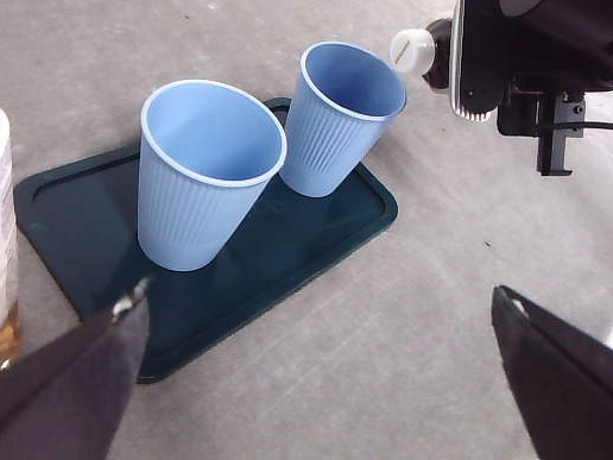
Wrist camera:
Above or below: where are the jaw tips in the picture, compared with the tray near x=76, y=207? below
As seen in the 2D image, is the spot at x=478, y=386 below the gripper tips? yes
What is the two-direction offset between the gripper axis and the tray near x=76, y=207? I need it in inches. 6.6 in to the left; 3.1 in down
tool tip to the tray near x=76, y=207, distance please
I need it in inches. 11.7 in
